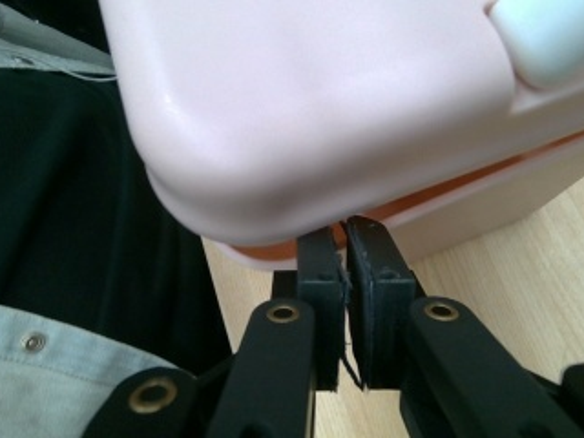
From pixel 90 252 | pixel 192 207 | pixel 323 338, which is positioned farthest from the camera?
pixel 90 252

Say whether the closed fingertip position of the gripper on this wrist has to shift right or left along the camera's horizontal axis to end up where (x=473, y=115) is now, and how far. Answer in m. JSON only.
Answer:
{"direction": "right", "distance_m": 0.025}

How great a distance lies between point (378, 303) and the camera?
0.074m

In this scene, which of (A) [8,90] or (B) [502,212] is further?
(A) [8,90]

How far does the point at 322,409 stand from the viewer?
21.4 centimetres

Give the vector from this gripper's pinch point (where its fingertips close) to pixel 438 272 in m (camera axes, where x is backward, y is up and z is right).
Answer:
(-0.108, -0.024, 0.070)

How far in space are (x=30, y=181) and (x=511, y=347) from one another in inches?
11.04

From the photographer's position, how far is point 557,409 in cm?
4.7

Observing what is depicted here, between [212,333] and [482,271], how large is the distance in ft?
0.584

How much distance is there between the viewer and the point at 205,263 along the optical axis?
0.280m

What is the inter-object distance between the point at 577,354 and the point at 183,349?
22.6 centimetres

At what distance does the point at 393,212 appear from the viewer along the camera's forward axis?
108 mm

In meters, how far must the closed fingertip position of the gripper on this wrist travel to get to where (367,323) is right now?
0.039

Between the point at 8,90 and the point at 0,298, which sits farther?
the point at 8,90

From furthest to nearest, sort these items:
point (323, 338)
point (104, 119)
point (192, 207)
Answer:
point (104, 119) > point (192, 207) > point (323, 338)

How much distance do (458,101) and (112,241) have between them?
231 mm

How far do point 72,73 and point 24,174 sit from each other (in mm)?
108

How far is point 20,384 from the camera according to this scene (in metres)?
0.203

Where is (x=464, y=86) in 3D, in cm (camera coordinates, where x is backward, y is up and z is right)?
(-7.8, 2.6, 3.5)

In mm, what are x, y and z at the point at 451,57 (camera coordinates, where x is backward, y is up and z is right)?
(-74, 31, 30)

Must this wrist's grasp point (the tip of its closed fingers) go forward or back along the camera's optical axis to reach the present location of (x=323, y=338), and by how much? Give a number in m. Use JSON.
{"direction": "back", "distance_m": 0.036}

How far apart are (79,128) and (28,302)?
118 mm

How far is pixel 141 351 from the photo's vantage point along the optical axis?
0.238 metres

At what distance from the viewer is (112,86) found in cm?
31.7

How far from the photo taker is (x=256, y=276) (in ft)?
0.814

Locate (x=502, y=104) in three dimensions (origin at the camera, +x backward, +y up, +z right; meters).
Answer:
(-0.091, 0.027, 0.049)

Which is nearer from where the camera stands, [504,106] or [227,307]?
[504,106]
